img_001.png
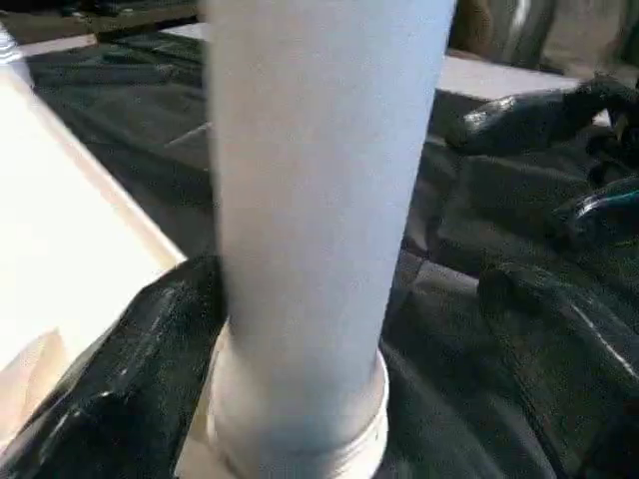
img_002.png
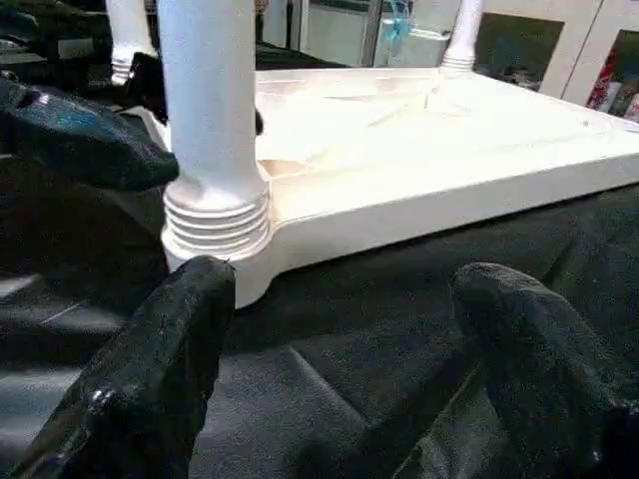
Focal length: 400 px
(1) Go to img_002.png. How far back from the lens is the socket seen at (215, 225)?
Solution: 186 millimeters.
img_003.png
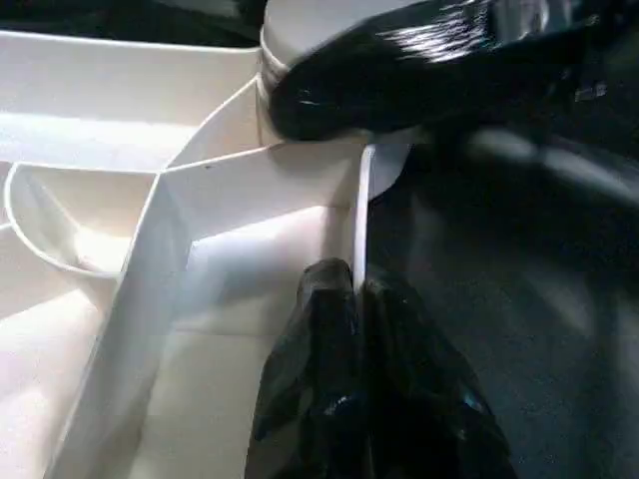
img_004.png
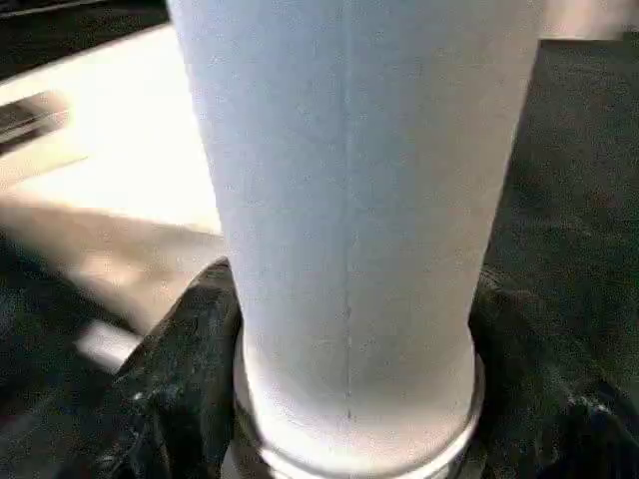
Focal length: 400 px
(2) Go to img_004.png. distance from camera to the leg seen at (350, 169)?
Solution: 47 millimeters.
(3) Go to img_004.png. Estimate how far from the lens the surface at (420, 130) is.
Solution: 45 millimeters.
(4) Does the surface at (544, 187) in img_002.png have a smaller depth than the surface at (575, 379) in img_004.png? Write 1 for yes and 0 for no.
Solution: 0
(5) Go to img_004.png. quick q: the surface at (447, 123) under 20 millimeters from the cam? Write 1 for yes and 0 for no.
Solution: 0
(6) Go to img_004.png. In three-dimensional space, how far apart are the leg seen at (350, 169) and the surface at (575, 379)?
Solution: 50 millimeters.
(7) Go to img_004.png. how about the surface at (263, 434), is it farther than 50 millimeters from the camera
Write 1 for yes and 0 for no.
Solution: 1
